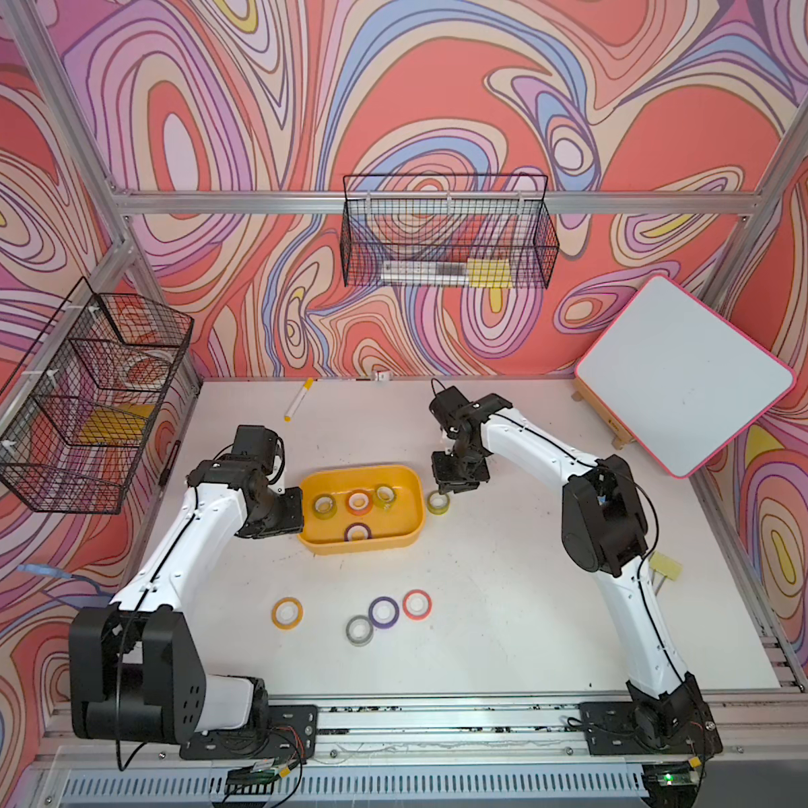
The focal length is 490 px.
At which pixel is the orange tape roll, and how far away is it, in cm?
(287, 613), 86.8 cm
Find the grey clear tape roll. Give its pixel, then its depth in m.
(359, 629), 0.845 m
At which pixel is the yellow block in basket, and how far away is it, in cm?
(108, 425), 73.0 cm
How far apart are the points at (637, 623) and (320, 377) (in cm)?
88.9
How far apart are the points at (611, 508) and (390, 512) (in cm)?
46.6
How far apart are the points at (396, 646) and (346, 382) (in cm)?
63.5
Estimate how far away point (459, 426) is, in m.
0.765
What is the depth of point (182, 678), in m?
0.431
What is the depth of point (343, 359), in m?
1.225
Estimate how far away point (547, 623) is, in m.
0.863
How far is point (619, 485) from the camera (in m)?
0.609
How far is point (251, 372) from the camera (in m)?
1.248
